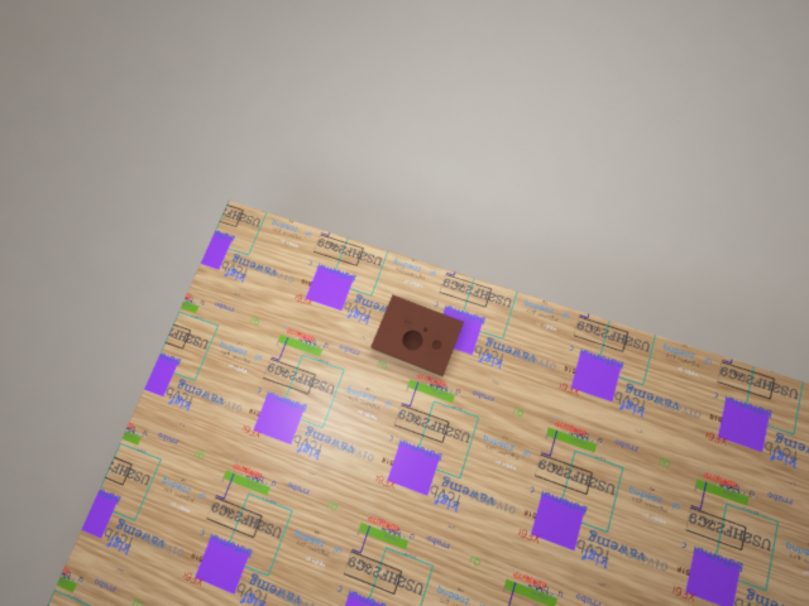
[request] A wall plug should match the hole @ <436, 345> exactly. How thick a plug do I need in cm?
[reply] 2.0
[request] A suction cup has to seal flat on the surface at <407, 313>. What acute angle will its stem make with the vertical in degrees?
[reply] 0
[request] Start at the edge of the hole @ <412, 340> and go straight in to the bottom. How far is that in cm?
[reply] 2.5
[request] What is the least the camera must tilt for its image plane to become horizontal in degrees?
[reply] 13
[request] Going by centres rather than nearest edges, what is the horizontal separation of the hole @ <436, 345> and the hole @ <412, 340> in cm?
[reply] 5.2
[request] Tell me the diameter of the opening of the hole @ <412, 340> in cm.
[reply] 4.3
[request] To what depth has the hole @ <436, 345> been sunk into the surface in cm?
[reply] 1.0
